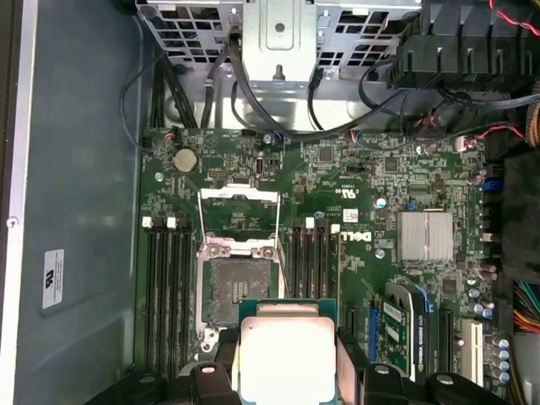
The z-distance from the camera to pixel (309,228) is 0.279 m.
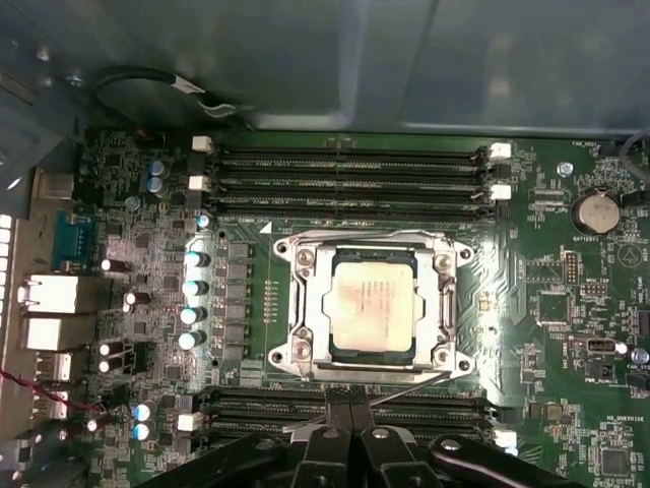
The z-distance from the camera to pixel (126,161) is 0.218 m.
